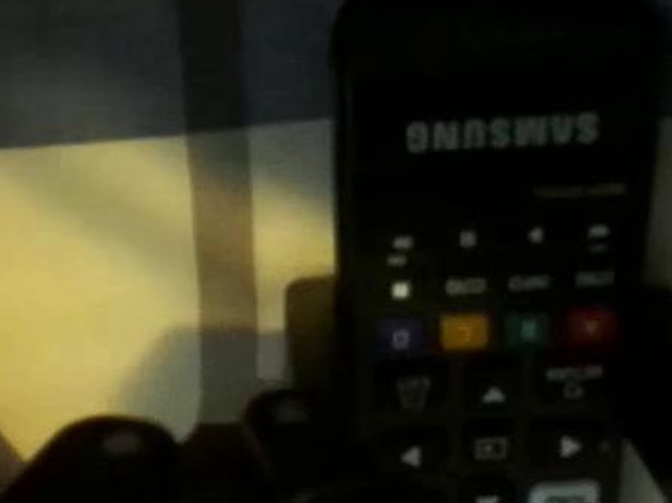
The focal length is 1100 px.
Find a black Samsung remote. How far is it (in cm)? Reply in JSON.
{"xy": [500, 53], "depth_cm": 13.2}
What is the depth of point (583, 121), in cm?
13.7
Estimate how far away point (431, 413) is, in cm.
15.3
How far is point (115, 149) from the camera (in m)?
0.156
